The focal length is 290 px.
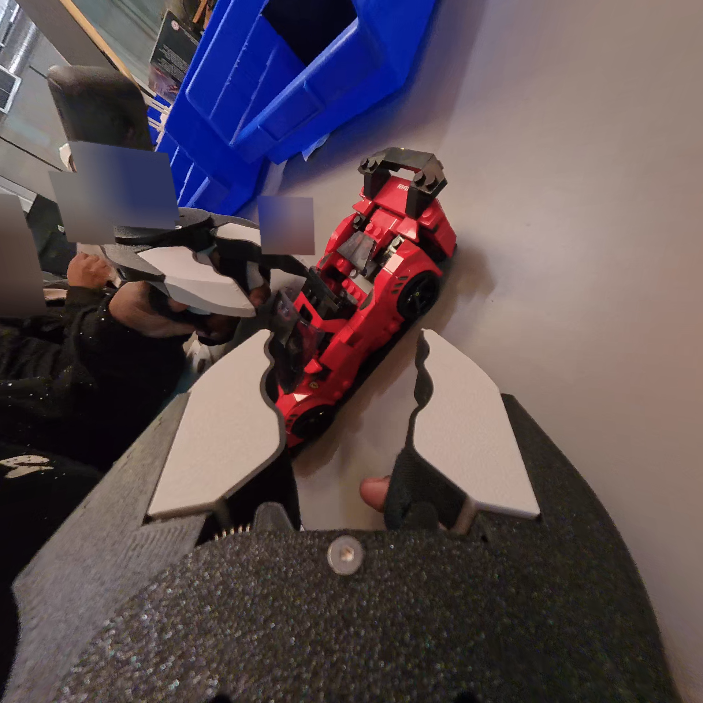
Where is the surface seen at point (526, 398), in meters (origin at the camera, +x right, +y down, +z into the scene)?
(0.066, 0.018, 0.111)

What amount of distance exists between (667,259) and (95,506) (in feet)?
0.56

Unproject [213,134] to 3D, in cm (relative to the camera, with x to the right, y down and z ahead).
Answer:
(-15.3, -24.1, 32.7)

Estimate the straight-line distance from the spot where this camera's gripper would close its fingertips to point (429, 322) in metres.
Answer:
0.04

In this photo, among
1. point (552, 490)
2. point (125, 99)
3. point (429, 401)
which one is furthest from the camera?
point (125, 99)

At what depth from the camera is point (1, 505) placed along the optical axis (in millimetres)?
208

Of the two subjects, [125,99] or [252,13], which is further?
[252,13]

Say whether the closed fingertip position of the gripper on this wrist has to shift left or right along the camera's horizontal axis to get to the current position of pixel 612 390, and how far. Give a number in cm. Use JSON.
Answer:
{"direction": "right", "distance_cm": 8.6}

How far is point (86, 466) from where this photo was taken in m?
0.28

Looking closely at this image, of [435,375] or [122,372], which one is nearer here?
[435,375]

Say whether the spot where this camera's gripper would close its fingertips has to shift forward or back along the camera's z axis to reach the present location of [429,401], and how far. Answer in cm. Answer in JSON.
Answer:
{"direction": "back", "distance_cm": 5.3}

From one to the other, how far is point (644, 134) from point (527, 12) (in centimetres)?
13.0

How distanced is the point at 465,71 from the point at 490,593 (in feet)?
0.88

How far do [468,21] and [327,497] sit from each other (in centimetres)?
32.6

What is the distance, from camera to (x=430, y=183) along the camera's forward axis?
117 millimetres

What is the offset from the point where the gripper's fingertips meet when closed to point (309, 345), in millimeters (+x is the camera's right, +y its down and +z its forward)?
(-19, 6, 4)

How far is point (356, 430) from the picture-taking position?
6.26 inches

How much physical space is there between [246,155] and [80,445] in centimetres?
34.8

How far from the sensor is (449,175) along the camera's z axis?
0.17 meters

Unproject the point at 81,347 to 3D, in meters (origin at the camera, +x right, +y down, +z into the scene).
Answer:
(-0.239, -0.003, 0.261)

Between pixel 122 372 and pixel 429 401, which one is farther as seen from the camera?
pixel 122 372

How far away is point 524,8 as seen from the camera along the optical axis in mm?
174

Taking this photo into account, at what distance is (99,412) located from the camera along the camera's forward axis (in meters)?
0.30

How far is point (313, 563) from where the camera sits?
0.160ft

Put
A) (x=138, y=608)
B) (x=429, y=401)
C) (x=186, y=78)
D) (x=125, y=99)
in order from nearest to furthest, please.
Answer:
(x=138, y=608) < (x=429, y=401) < (x=125, y=99) < (x=186, y=78)

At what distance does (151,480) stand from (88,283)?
1102 millimetres

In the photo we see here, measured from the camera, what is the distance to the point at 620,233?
4.23 inches
